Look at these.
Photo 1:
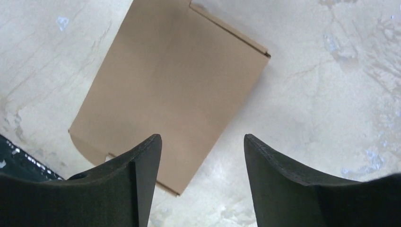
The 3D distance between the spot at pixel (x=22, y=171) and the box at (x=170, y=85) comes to 26.0 cm.
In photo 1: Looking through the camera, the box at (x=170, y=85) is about 20.6 cm away.
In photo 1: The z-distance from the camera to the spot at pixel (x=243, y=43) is 19.7 cm.
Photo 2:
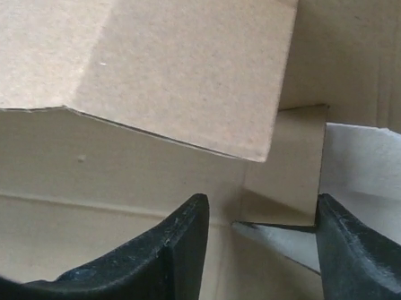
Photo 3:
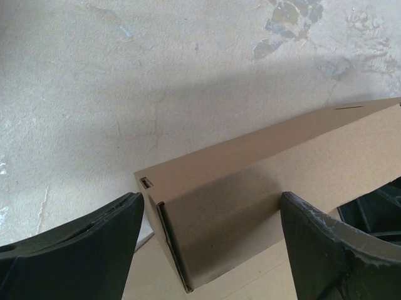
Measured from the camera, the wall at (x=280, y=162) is 14.2 cm away.
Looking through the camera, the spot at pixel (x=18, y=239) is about 18.9 cm away.
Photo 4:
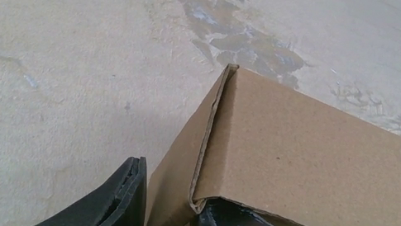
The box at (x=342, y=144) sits 11.9 cm from the camera.
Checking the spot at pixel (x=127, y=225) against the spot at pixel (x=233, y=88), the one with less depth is the spot at pixel (x=127, y=225).
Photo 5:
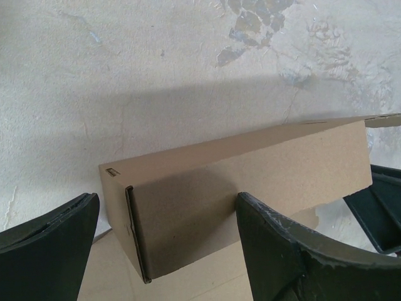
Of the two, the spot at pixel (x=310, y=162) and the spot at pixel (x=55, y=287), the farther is the spot at pixel (x=310, y=162).
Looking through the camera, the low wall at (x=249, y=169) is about 15.5 cm away.
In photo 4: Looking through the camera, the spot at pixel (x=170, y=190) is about 12.1 cm away.
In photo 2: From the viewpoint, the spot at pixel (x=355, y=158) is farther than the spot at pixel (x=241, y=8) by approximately 5.7 cm.
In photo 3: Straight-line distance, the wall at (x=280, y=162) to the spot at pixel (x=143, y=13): 14.4 cm.
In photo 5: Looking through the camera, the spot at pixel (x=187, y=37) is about 22.6 cm away.
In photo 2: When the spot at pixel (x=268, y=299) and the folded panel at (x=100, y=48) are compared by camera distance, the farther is the spot at pixel (x=268, y=299).
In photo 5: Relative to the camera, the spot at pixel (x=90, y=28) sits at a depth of 18.8 cm.
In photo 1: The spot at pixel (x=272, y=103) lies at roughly 25.5 cm from the camera.
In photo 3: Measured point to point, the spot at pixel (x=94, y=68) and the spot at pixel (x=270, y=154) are 13.3 cm apart.
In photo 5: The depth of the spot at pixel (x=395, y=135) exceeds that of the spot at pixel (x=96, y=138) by 19.3 cm.
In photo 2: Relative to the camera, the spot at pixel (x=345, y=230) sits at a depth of 9.9 cm.
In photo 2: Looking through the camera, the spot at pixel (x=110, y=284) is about 6.6 cm away.
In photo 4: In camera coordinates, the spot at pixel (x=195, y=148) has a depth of 11.1 cm.
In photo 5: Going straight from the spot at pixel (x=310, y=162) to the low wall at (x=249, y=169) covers 4.8 cm.
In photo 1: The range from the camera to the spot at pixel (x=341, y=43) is 23.9 cm.
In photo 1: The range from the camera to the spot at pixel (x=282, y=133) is 26.0 cm.
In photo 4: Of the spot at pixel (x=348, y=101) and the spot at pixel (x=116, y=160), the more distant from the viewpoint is the spot at pixel (x=348, y=101).
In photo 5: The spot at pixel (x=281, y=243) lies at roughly 8.6 cm from the camera.
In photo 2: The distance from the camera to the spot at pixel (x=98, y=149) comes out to 19.9 cm.
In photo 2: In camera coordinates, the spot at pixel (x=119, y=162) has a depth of 19.2 cm.
